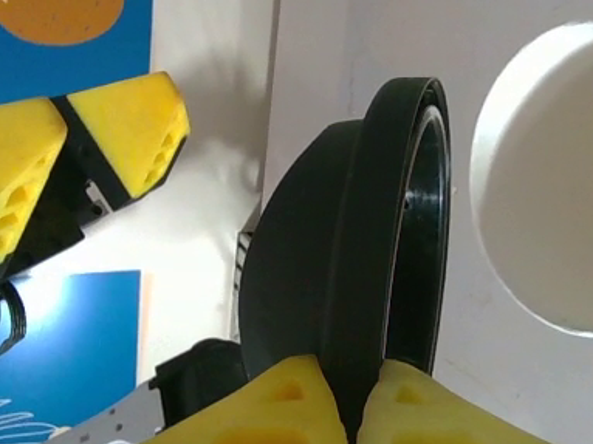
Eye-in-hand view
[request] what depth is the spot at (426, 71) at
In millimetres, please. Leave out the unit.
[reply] 413
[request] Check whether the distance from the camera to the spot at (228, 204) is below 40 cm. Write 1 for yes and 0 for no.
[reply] 0
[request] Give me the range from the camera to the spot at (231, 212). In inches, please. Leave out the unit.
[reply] 31.9
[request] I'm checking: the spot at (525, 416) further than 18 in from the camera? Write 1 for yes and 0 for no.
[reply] 0
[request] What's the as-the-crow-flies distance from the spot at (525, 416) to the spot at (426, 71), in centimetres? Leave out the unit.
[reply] 22.9
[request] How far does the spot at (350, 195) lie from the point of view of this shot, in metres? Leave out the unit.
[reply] 0.097
